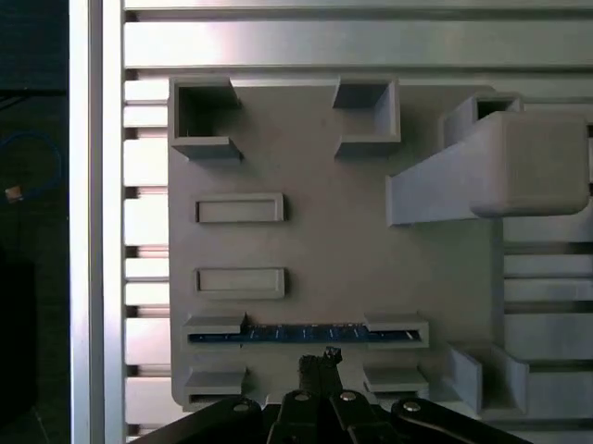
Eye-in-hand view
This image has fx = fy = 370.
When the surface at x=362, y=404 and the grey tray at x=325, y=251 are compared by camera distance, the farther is the grey tray at x=325, y=251.
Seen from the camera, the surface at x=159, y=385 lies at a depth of 24.1 centimetres.
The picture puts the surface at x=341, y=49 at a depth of 24.3 centimetres.
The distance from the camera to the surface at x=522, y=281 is 24.4 centimetres.
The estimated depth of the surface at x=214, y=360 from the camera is 23.5 centimetres.
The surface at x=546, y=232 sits 24.4 centimetres from the camera.
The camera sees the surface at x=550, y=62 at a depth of 24.4 centimetres.
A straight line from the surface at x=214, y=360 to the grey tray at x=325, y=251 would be 10.0 centimetres long.
